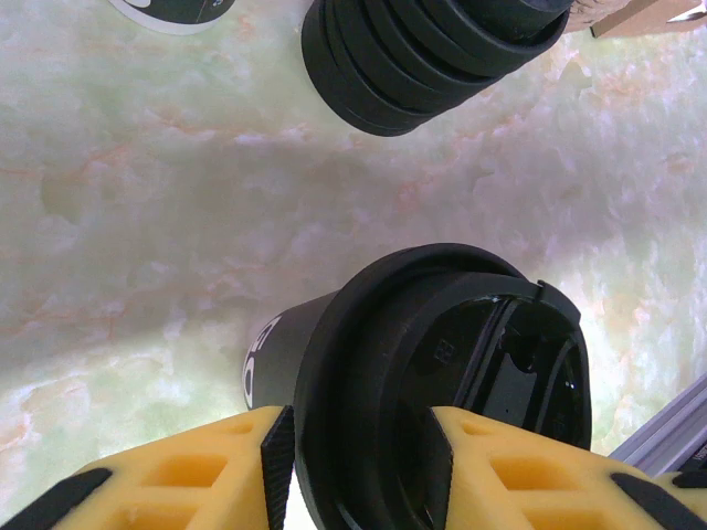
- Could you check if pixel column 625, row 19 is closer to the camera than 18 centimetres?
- No
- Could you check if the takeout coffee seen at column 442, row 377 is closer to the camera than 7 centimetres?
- No
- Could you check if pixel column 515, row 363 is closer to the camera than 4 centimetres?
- No
